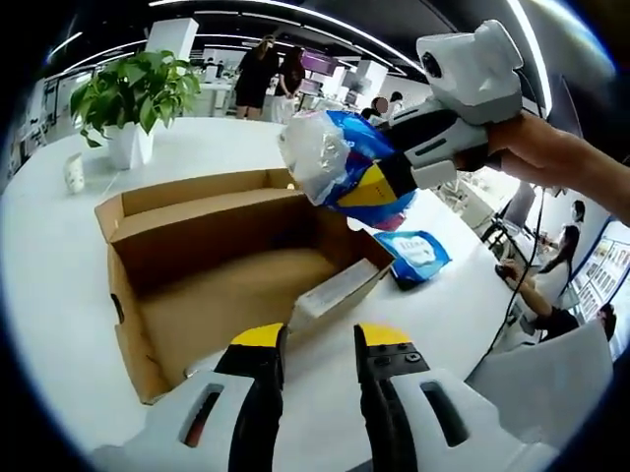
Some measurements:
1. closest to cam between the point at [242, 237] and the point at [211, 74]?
The point at [242, 237]
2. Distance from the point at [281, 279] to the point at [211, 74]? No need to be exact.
224 inches
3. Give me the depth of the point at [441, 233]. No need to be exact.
22 inches
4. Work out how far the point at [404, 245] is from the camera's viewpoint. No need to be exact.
15 inches
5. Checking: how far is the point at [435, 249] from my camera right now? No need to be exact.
16 inches
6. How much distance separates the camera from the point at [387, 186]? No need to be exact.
6 inches
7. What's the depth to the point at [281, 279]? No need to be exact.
11 inches
